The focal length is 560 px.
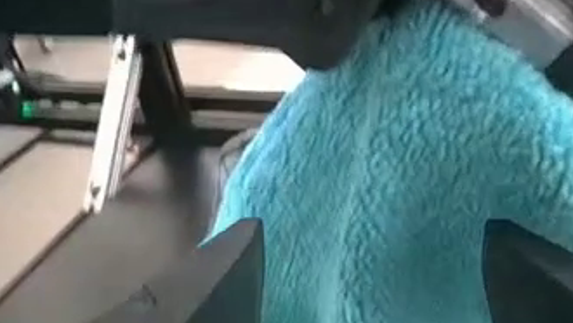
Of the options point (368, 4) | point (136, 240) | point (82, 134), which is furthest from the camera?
point (82, 134)

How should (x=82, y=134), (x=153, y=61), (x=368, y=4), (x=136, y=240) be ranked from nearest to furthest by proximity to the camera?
(x=368, y=4) < (x=136, y=240) < (x=153, y=61) < (x=82, y=134)

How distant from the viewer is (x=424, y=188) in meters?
0.10

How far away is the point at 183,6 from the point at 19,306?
0.37m

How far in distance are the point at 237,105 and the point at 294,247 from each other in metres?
0.44

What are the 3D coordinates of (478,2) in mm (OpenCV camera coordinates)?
(33, -27, 93)

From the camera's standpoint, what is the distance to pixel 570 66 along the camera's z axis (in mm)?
94

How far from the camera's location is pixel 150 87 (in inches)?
20.37

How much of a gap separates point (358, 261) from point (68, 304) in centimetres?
32.9

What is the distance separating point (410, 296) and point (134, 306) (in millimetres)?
61

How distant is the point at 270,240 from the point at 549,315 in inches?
2.28

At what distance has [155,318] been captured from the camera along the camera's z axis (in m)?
0.07

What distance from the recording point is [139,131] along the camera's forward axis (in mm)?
530

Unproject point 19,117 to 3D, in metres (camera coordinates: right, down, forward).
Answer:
(-0.288, -0.048, 0.629)

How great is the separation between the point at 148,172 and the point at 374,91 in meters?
0.43

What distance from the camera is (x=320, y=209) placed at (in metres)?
0.11

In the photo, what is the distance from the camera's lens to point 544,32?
91mm

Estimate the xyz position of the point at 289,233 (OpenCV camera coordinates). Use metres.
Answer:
(0.001, 0.015, 0.118)

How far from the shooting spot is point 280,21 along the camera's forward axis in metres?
0.10

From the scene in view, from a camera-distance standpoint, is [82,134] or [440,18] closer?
[440,18]

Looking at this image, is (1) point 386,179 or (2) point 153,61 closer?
(1) point 386,179

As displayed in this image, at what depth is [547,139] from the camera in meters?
0.09

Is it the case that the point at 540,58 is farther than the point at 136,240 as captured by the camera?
No
